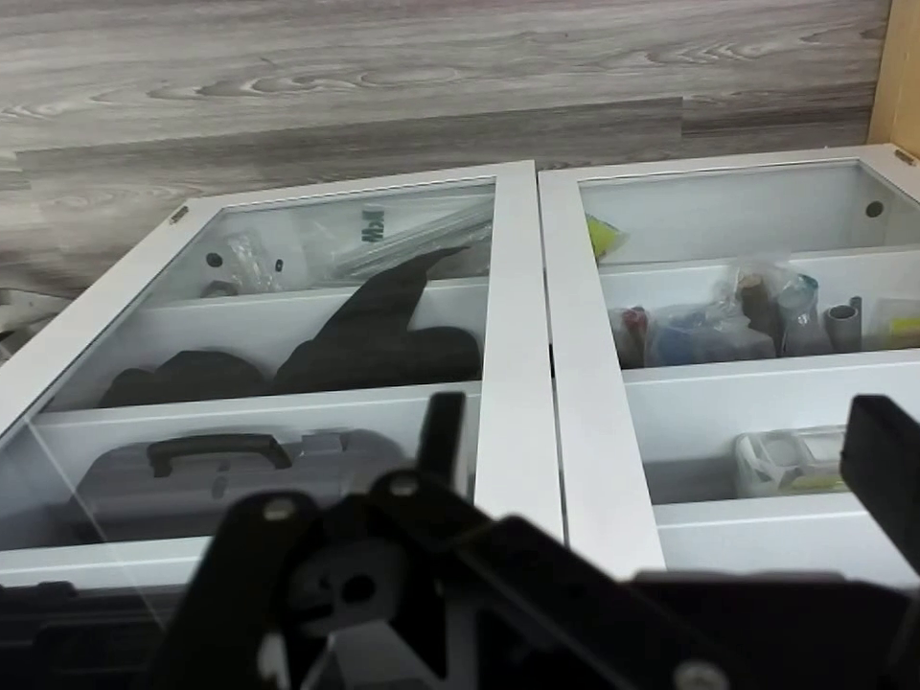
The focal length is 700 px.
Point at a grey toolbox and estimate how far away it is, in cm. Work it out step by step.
Position in the image: (158, 490)
Edge pixels: (74, 496), (399, 467)
Apparent size = √((399 - 74)² + (496 - 467)²) = 326 px
Physical size ≈ 33.3 cm
Depth = focal length · physical size / apparent size = 700 · 33.3 / 326 = 71.5 cm
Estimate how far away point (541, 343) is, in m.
0.72
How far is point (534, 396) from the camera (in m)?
0.64
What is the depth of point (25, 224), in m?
1.39
